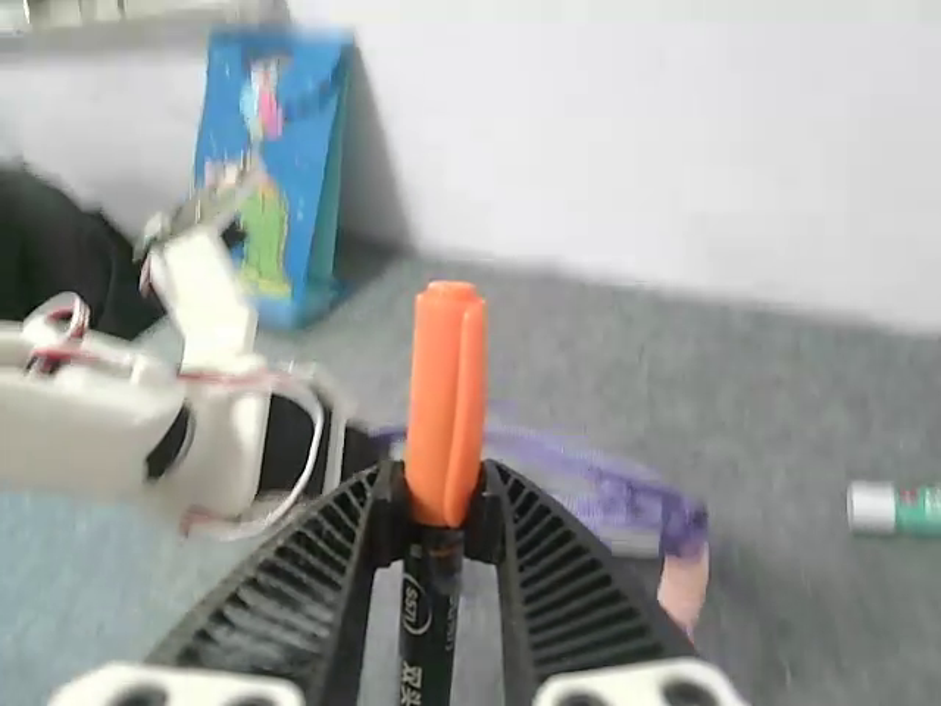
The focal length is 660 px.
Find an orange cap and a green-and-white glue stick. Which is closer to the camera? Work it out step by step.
Orange cap: at (449, 349), depth ≈ 11.0 cm
Green-and-white glue stick: at (879, 508), depth ≈ 37.6 cm
Comparison: 11.0 < 37.6
Closer to the camera: orange cap
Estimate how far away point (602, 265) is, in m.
0.620
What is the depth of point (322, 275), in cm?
65.5
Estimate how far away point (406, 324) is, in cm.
63.6
